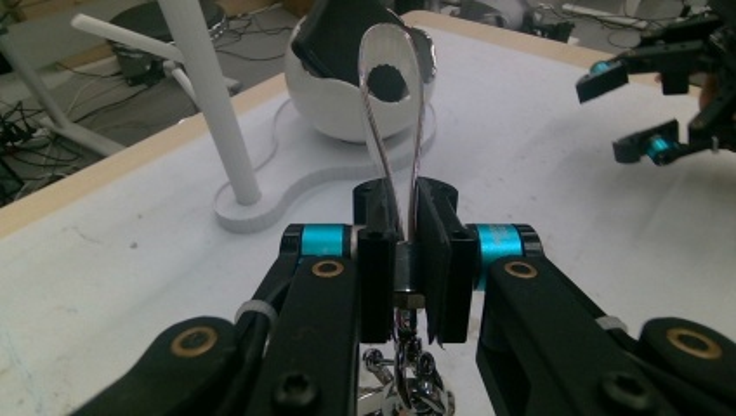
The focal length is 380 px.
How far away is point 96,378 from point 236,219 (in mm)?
131

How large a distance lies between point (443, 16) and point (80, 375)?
27.50 inches

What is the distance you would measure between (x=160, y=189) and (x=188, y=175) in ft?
0.088

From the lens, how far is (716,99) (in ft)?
0.840

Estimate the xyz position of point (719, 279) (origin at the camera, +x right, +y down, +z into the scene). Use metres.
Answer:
(0.242, 0.050, 0.255)

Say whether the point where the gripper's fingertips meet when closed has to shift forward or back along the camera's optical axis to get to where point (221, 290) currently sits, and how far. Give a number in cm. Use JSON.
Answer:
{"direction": "forward", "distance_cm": 14.9}

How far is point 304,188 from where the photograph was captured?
0.328 m

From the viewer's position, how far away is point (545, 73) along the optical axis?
1.537ft

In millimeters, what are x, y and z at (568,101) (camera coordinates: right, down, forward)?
(228, -119, 421)

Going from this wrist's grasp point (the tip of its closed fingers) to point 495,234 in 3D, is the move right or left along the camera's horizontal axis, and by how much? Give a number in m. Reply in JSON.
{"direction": "right", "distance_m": 0.019}

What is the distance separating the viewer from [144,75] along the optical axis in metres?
1.833

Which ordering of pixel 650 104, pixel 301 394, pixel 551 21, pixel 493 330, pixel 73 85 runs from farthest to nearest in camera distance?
pixel 73 85 → pixel 551 21 → pixel 650 104 → pixel 493 330 → pixel 301 394

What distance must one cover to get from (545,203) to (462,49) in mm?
306

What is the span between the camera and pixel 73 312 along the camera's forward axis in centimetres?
25.3

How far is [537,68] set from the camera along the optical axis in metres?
0.480

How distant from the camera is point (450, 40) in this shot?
0.551m

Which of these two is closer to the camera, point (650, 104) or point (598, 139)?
point (598, 139)

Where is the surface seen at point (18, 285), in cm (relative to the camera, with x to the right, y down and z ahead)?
(-25.3, 5.7, 27.2)

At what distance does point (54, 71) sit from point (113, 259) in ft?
7.738

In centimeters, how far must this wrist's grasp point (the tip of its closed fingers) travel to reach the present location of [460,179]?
23.9

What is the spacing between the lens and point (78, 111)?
1682 mm

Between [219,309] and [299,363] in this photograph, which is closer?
[299,363]

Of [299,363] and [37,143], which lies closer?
[299,363]

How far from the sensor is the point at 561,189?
325mm

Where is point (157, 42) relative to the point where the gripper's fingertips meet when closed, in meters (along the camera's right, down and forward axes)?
(-0.127, -0.099, 0.095)

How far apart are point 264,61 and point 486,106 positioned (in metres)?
1.798

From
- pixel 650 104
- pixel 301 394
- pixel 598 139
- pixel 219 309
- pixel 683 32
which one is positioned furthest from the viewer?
pixel 650 104
